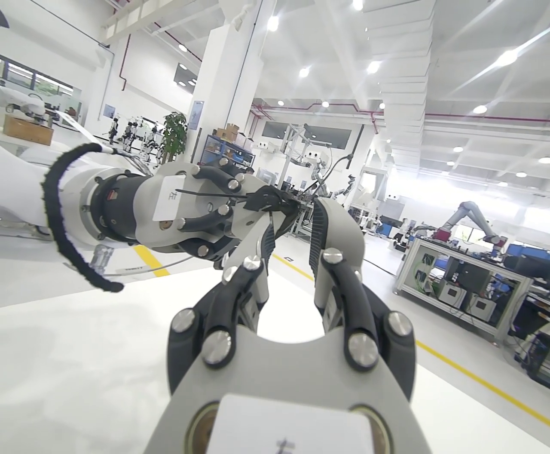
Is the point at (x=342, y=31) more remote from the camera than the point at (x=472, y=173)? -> No
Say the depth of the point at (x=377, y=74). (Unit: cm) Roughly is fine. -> 399 centimetres from the camera.
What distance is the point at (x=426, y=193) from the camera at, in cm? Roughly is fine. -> 610 centimetres from the camera.
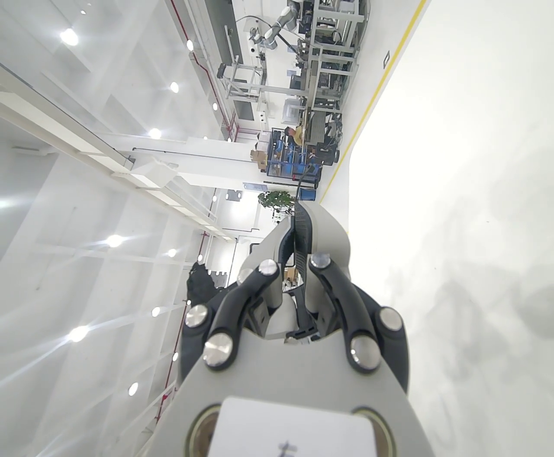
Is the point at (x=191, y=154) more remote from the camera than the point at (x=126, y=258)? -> Yes
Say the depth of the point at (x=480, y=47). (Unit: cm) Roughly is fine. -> 20 centimetres from the camera.
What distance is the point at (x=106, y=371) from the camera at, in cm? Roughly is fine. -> 372 centimetres from the camera.
